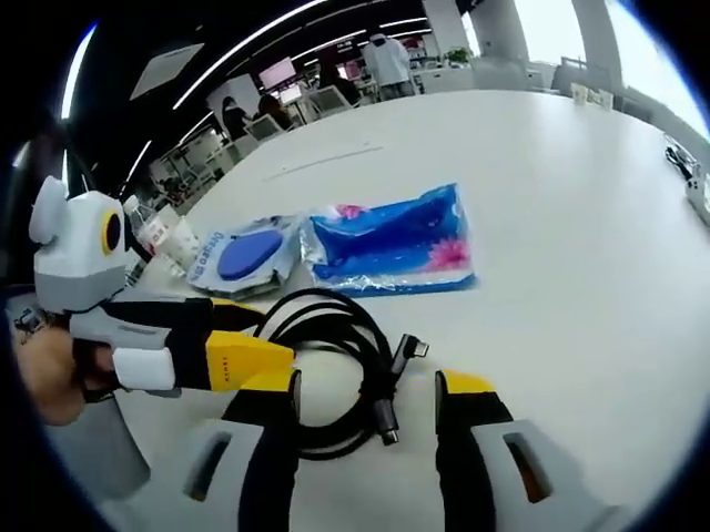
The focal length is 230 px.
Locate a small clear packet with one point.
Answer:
(181, 235)

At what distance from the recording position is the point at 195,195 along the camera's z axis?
3.76 m

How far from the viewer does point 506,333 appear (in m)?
0.12

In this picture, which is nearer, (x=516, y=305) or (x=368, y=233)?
(x=516, y=305)

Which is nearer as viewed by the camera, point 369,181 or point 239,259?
point 239,259

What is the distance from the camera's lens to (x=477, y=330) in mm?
130

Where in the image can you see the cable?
[333, 349]

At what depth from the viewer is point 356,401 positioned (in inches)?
4.65

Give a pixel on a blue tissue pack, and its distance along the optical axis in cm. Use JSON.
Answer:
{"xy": [394, 238], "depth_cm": 18.5}

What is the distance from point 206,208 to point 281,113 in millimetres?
2504

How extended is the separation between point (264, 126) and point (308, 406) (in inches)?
119.70

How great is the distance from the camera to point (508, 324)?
124 mm

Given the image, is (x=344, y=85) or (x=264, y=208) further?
(x=344, y=85)

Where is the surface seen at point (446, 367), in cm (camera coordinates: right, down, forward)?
(4.7, 5.6, 12.3)

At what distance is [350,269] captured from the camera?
19.1 centimetres

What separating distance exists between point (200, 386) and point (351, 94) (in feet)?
9.20

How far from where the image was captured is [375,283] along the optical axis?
0.579 feet

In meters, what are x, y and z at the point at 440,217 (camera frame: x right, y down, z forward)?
(0.058, -0.040, 0.170)

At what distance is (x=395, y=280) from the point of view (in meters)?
0.17

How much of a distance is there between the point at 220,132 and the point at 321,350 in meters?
5.95
